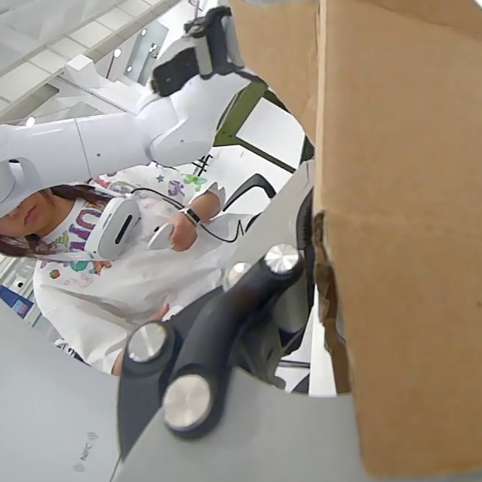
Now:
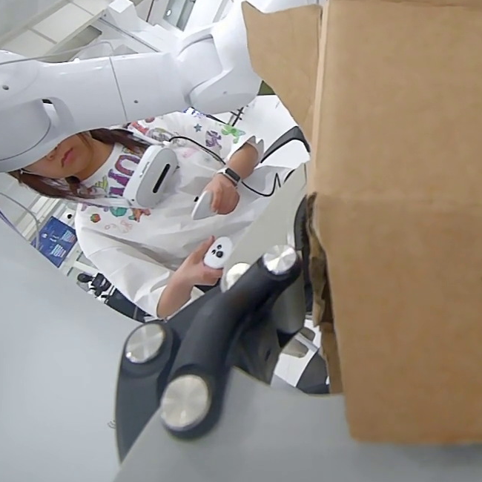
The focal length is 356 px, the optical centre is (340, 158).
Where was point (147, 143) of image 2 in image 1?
[109, 196]
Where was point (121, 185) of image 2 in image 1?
[83, 239]
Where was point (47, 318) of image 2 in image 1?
[14, 364]
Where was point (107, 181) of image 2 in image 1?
[67, 236]
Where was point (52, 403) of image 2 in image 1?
[19, 446]
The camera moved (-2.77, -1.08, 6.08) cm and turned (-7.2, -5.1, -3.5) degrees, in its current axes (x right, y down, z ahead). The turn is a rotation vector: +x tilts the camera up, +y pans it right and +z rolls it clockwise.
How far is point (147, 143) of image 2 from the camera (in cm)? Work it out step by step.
In image 1: (109, 196)
Lens distortion: too large to triangulate
Estimated depth ≈ 85.7 cm
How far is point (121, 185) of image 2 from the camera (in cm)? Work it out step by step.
In image 1: (83, 239)
Lens distortion: too large to triangulate
Estimated depth ≈ 80.5 cm
